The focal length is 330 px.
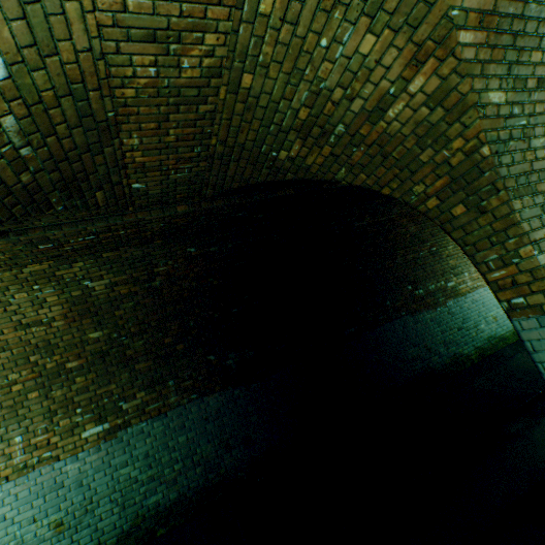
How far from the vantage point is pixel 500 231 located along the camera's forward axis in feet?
8.55

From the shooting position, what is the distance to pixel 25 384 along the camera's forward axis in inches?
214

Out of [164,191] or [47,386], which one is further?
[47,386]

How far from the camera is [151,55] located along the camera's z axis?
219 cm

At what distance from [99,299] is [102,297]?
6cm

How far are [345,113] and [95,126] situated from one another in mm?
2041

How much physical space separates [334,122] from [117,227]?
288cm

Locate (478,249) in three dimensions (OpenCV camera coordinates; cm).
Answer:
(185, -22, 284)

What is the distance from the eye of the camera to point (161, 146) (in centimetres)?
311

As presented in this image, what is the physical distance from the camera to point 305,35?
2.22 metres

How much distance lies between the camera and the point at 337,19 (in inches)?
82.0

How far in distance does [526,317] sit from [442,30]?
90.7 inches

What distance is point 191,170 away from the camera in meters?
3.66

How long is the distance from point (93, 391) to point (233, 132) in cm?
487

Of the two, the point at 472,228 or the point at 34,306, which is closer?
the point at 472,228

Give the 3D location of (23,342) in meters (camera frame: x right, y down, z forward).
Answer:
(-3.69, 1.00, 5.28)

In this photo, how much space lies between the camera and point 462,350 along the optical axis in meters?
8.08

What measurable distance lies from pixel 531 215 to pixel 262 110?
2.43m

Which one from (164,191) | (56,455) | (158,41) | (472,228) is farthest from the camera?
(56,455)

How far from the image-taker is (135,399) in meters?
5.91

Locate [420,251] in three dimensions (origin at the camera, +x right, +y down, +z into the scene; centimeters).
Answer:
(383, -58, 825)

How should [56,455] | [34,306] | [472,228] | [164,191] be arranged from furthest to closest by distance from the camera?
[56,455] > [34,306] > [164,191] > [472,228]

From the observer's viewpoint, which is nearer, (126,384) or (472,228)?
(472,228)
